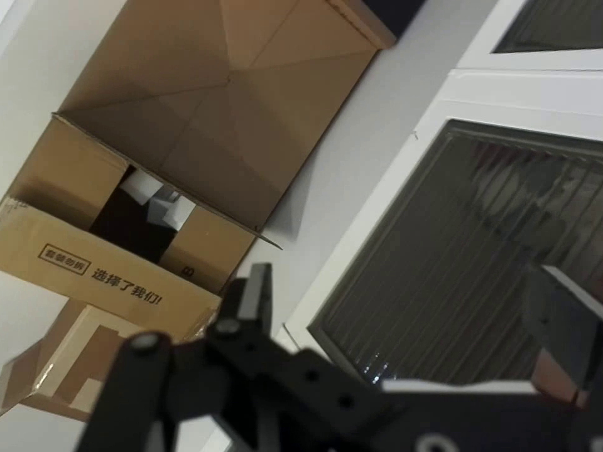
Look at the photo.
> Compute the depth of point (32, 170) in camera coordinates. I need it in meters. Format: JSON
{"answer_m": 0.942}
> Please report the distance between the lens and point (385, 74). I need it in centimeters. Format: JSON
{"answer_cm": 108.8}
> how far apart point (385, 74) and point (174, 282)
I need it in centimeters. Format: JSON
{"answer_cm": 69.2}
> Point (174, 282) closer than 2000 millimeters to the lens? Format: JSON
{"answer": true}
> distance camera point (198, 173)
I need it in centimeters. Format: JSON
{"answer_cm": 107.7}
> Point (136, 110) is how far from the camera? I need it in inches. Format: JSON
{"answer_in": 39.2}
